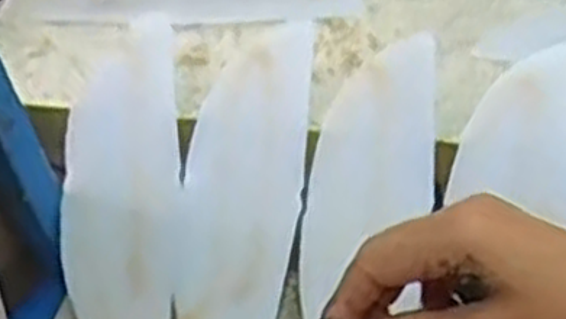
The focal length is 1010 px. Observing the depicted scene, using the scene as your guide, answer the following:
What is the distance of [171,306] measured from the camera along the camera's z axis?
579 millimetres

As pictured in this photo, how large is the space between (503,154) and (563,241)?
7.20 inches

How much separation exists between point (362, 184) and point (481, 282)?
0.20 m

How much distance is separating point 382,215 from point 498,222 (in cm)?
17.8

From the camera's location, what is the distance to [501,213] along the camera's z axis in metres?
0.39

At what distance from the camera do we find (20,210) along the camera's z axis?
1.934ft

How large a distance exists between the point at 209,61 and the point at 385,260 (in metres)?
0.29

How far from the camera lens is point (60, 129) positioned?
0.64m

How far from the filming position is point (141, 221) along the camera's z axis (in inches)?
23.73

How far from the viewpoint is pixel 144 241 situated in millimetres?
598

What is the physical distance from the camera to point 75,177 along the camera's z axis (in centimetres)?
62.2

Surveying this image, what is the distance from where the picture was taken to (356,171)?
582 mm

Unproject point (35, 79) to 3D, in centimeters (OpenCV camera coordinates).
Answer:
(-15.9, -5.2, 66.8)

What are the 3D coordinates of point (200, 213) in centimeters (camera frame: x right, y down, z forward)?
(-4.8, 3.2, 59.5)

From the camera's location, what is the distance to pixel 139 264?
0.59m

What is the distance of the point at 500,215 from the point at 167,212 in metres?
0.26

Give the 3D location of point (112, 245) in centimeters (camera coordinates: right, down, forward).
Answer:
(-10.0, 5.1, 60.1)

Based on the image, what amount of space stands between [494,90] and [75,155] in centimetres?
25.7
